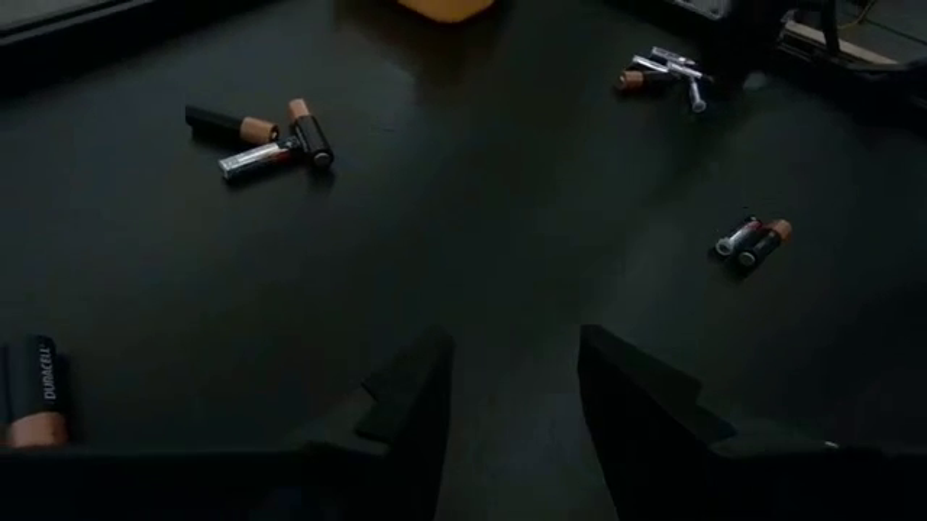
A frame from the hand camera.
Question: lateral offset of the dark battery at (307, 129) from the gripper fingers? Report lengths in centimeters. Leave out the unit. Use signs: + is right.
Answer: -10.0

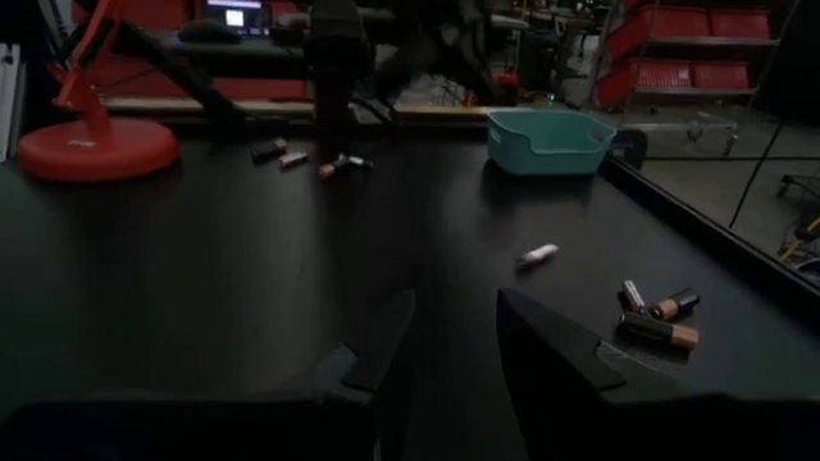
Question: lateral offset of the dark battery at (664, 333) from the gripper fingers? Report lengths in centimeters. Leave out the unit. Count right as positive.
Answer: +16.4

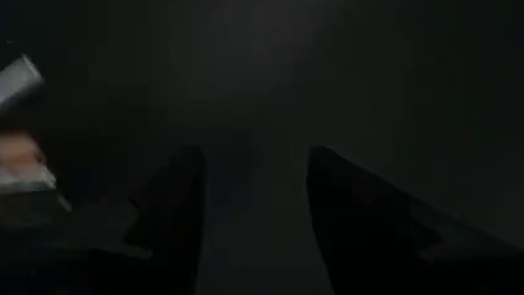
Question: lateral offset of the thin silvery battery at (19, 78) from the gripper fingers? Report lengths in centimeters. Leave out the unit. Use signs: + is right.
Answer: -10.3

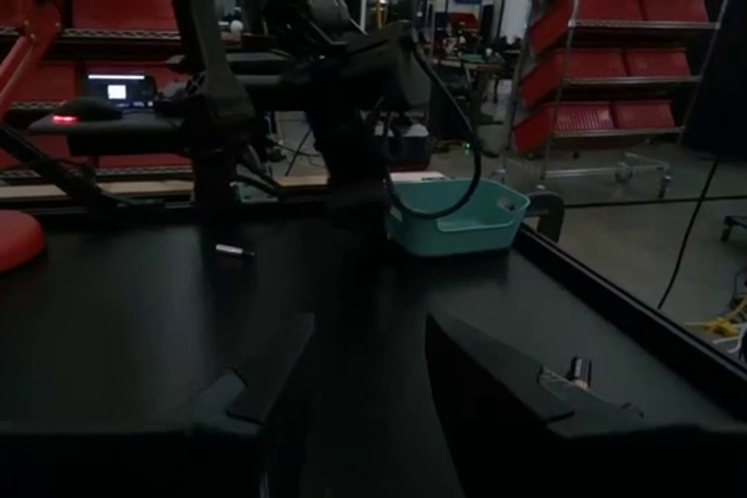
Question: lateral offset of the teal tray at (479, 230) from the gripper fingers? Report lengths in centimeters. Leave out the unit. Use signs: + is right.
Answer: +16.0

